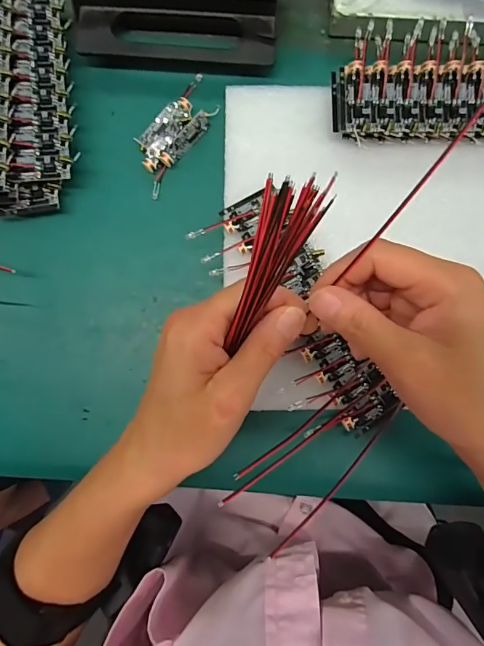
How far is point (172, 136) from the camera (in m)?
0.273
